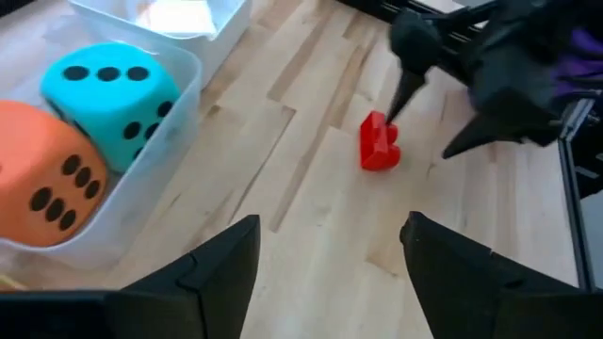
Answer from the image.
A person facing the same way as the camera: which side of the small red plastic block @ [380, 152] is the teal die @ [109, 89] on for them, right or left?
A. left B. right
A
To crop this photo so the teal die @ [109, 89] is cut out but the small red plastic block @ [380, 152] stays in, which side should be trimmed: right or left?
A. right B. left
B
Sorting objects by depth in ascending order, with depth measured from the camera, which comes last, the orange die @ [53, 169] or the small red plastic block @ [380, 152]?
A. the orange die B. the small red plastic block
B
